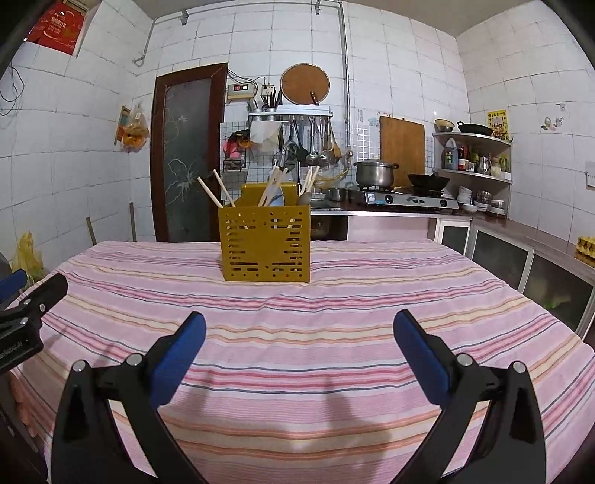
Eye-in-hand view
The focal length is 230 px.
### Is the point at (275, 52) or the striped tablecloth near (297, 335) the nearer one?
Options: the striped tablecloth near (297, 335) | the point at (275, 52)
the striped tablecloth near (297, 335)

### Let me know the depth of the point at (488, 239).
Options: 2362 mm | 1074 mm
1074 mm

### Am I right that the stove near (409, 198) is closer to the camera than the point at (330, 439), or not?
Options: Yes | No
No

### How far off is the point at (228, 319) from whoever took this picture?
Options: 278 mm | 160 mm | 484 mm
278 mm

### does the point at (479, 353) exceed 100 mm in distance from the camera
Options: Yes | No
Yes

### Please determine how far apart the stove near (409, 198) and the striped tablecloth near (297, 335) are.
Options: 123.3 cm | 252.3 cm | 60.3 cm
123.3 cm

